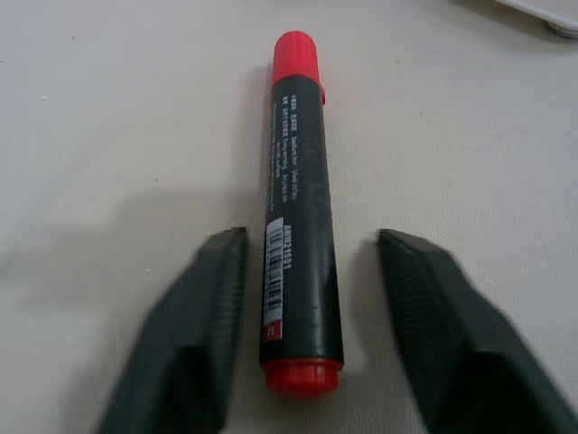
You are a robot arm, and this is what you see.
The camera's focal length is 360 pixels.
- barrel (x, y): (300, 239)
